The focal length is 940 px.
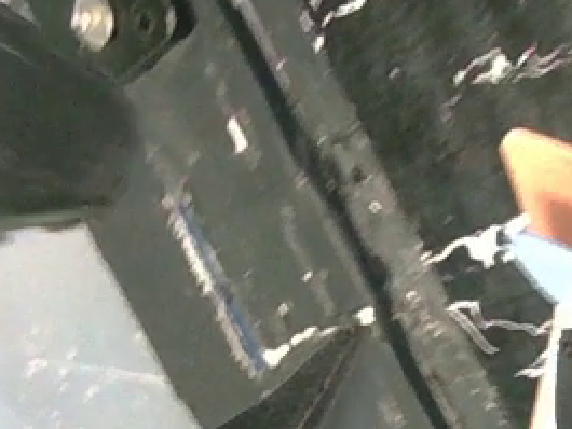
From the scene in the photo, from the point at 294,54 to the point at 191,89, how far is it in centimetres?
4.9

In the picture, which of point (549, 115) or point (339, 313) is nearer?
point (549, 115)

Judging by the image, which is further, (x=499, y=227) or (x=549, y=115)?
(x=499, y=227)

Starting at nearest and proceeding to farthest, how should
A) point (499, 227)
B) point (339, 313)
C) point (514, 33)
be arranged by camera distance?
1. point (514, 33)
2. point (499, 227)
3. point (339, 313)

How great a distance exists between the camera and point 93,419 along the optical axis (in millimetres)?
450

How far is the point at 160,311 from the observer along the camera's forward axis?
1.273 ft

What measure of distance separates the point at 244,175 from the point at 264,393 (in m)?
0.084

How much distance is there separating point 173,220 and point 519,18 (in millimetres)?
167

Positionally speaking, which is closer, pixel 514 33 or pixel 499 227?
pixel 514 33

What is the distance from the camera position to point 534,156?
19.3 cm

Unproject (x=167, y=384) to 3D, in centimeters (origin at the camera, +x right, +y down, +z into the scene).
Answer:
(-4.7, 7.0, 40.3)

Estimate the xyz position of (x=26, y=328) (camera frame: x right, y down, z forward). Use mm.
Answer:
(-116, 53, 464)

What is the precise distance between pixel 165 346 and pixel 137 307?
0.065 feet

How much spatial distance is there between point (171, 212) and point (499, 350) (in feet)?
0.461

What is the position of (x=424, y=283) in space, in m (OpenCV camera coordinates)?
(0.045, 0.022, 0.300)

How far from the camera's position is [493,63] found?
25.2cm

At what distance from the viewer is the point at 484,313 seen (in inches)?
11.03

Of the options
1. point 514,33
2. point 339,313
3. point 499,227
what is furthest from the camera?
point 339,313

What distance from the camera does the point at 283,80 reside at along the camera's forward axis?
319 mm

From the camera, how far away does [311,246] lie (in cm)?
32.8

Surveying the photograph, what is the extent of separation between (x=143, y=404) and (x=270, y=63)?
0.173 m

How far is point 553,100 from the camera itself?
0.242 metres

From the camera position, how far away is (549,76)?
0.241 meters
